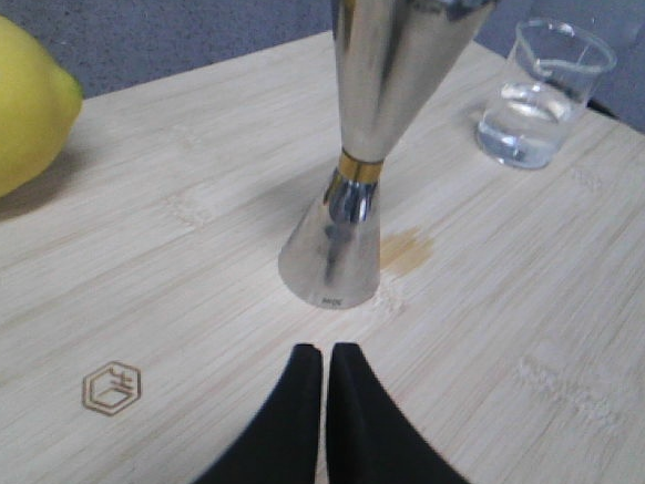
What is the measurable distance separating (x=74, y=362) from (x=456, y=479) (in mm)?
135

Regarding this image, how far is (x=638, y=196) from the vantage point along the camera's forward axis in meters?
0.297

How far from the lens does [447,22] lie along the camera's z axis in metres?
0.128

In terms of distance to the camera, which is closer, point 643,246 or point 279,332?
point 279,332

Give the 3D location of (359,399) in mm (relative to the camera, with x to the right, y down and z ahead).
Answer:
(6, 26, 90)

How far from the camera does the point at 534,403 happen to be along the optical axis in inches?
7.54

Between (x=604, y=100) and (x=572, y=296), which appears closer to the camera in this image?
(x=572, y=296)

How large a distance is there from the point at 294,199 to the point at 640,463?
16.1 centimetres

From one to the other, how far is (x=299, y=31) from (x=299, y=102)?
12.9 cm

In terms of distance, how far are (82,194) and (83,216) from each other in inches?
0.50

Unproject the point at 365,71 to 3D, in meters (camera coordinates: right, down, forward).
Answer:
(0.011, -0.045, 0.143)

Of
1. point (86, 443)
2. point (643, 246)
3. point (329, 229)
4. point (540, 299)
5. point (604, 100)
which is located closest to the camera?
point (86, 443)

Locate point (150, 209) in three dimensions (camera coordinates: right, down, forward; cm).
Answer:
(-6.9, -1.3, 22.1)

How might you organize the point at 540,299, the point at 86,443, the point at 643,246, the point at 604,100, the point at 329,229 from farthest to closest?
the point at 604,100 → the point at 643,246 → the point at 540,299 → the point at 329,229 → the point at 86,443

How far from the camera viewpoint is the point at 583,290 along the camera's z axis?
0.775 feet

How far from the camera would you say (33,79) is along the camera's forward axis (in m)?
0.180

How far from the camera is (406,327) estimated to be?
0.668 ft

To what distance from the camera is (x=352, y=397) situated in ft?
0.296

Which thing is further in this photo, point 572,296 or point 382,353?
point 572,296

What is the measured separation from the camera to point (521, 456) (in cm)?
17.7

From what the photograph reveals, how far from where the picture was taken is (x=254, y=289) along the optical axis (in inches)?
7.98

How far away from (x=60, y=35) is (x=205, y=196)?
0.183 meters

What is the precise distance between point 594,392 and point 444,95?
0.202m
